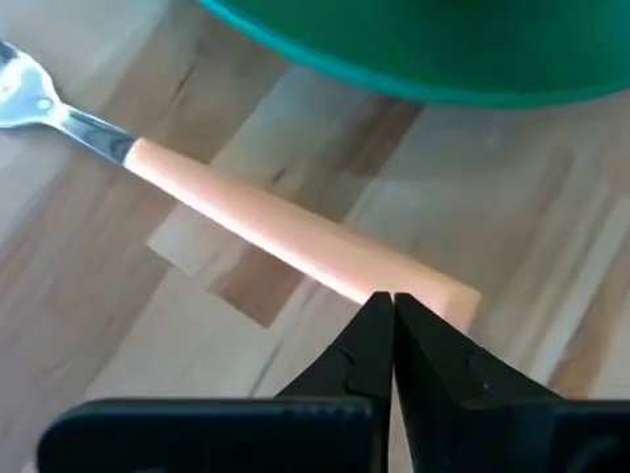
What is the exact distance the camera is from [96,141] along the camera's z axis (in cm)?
13.1

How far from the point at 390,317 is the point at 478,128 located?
0.091 meters

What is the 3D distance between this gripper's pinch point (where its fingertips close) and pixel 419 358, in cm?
3.2

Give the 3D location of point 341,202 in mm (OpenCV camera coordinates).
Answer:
(9, -11, 138)

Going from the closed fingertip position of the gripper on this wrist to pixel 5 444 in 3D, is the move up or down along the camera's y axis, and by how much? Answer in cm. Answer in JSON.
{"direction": "down", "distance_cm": 3.6}

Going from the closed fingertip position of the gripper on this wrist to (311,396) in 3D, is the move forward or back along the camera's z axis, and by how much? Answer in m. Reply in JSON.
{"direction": "back", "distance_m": 0.049}

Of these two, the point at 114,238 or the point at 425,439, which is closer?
the point at 425,439

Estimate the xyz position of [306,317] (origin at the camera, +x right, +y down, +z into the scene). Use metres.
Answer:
(-0.002, 0.025, 0.133)

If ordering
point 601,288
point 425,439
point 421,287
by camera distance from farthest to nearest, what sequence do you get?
point 601,288 → point 421,287 → point 425,439

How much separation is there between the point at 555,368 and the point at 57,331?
0.513ft

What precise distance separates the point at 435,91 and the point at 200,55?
7.6 centimetres

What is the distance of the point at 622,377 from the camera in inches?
5.42

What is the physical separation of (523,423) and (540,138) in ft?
0.447

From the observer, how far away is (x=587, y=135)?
150 mm

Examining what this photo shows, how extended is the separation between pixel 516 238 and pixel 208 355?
4.26 inches

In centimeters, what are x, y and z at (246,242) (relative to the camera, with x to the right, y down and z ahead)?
(-2.1, 0.2, 13.4)

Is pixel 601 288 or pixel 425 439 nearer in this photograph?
pixel 425 439

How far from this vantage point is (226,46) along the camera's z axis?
0.142 m

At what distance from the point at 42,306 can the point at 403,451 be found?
11.5 cm

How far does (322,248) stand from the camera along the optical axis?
0.124 m

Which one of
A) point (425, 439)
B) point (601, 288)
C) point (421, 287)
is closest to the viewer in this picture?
point (425, 439)

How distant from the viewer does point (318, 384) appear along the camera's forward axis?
0.062 m

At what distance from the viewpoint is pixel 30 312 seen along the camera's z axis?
0.127m

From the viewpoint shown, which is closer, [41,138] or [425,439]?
[425,439]

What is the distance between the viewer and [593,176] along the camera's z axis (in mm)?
148

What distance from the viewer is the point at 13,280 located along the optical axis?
128 mm

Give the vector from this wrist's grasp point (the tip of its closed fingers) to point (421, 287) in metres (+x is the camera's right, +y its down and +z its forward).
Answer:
(0.009, -0.005, 0.013)
